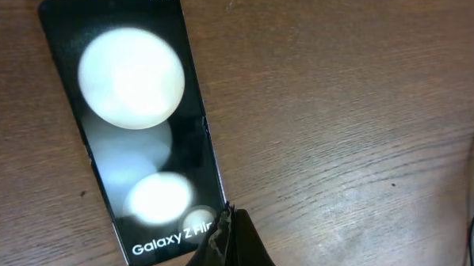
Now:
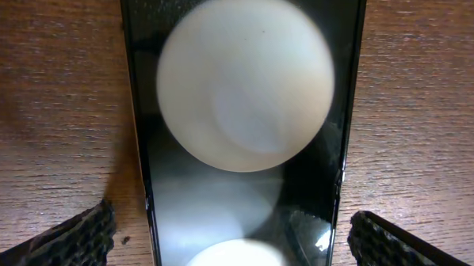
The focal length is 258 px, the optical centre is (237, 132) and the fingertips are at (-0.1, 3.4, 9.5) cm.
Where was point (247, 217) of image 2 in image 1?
[156, 157]
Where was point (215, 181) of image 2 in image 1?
[130, 137]
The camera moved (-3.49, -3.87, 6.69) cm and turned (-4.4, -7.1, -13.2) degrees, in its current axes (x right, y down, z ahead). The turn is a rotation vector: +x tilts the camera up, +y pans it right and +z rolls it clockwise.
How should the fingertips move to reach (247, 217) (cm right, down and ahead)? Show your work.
Match in image 1: (156, 157)
Lens distortion: small
Corrected for the turn = (156, 157) rotated by (4.4, 7.1, 13.2) degrees = (189, 122)
Disparity in y = 122 - 217 = -95 px
Pixels from centre = 122 - 132 = -10 px
Depth = (focal length * move down - pixels from centre * move ahead) / disparity = (258 * (-3.87) - (-10) * 6.69) / (-95) = (-998.46 - (-66.9)) / (-95) = -931.56 / (-95) = 9.8 cm
Right of the camera = (x - centre x) * depth / focal length = (247 - 237) * 9.8 / 258 = 0.4 cm
Down from the camera = (y - centre y) * depth / focal length = (217 - 132) * 9.8 / 258 = 3.2 cm
Offset = (right, down, depth) - fingertips = (0.4, 3.2, 9.8) - (-0.1, 3.4, 9.5) = (0.5, -0.2, 0.3) cm
Between the fingers? yes
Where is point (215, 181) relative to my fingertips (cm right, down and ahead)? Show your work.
Match in image 1: (130, 137)
Lens distortion: small
Corrected for the turn = (130, 137) rotated by (4.4, 7.1, 13.2) degrees = (169, 97)
Disparity in y = 97 - 181 = -84 px
Pixels from centre = 97 - 132 = -35 px
Depth = (focal length * move down - pixels from centre * move ahead) / disparity = (258 * (-3.87) - (-35) * 6.69) / (-84) = (-998.46 - (-234.15)) / (-84) = -764.31 / (-84) = 9.1 cm
Right of the camera = (x - centre x) * depth / focal length = (215 - 237) * 9.1 / 258 = -0.8 cm
Down from the camera = (y - centre y) * depth / focal length = (181 - 132) * 9.1 / 258 = 1.7 cm
Offset = (right, down, depth) - fingertips = (-0.8, 1.7, 9.1) - (-0.1, 3.4, 9.5) = (-0.7, -1.7, -0.4) cm
Between the fingers? maybe
